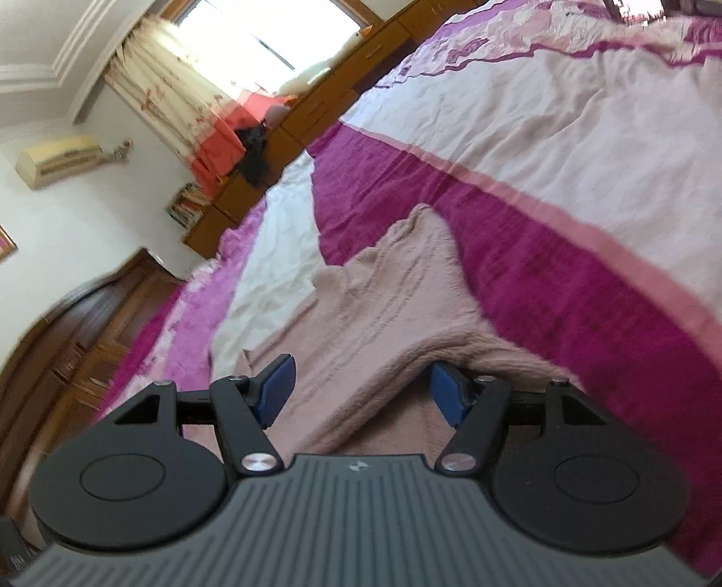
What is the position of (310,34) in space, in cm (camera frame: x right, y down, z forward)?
(-42.9, -212.9, 231.7)

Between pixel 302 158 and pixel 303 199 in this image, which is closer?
pixel 303 199

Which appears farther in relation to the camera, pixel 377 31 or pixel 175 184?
pixel 175 184

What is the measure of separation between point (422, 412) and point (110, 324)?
174.2 centimetres

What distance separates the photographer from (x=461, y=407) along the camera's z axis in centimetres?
8.7

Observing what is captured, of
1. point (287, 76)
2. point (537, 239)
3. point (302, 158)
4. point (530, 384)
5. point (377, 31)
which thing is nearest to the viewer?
point (530, 384)

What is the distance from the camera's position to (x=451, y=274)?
0.199m

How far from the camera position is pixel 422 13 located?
1.812 m

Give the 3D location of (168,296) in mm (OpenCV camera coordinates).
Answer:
(-1116, 88, 1734)

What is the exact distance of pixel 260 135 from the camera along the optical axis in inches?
89.60

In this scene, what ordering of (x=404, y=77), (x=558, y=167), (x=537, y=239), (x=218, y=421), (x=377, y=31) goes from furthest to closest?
1. (x=377, y=31)
2. (x=404, y=77)
3. (x=558, y=167)
4. (x=537, y=239)
5. (x=218, y=421)

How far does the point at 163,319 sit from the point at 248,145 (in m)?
1.476

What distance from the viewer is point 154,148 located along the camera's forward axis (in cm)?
241.8

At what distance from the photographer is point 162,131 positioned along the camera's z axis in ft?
7.400

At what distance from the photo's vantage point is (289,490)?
0.048 metres

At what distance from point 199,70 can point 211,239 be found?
144.2 cm

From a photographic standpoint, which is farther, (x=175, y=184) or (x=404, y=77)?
(x=175, y=184)

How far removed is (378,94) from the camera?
1.114 meters

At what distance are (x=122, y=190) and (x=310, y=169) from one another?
214.9 centimetres

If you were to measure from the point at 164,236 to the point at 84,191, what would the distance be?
0.786 meters

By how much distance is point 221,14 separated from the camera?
2.060 m

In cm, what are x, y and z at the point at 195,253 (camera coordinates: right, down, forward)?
(-134.7, -23.0, 251.8)

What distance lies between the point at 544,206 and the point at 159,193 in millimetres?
3159
